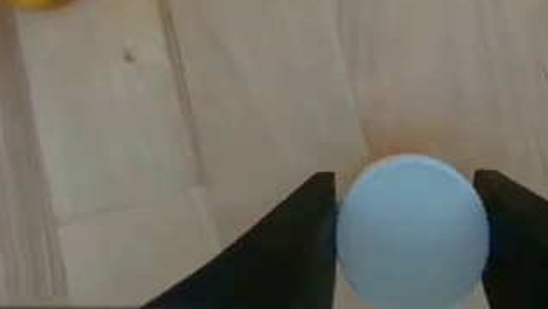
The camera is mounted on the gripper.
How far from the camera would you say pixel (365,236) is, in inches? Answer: 3.9
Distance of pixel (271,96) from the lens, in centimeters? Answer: 16.3
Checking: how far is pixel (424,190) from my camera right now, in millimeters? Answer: 96
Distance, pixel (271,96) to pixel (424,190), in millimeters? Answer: 76
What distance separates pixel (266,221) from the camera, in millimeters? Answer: 84
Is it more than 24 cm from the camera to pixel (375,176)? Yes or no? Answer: no
